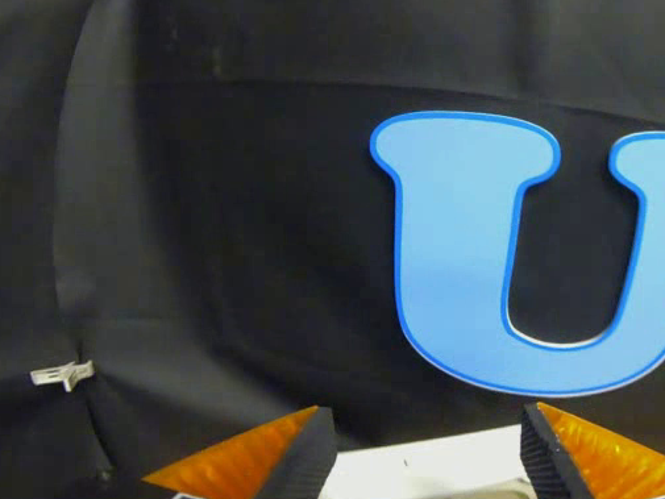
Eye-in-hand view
Give me the range from the camera to pixel (341, 11). [inches] Round it. Tell me briefly.
Answer: Around 14 inches.
From the camera, how far is the black cloth wall at (249, 174) in inches? Round it. Tell me briefly.
Answer: About 19 inches from the camera.
Of the two, pixel (350, 279) and pixel (519, 74), which is closest to the camera? Tell me briefly.
Answer: It looks like pixel (519, 74) is nearer.
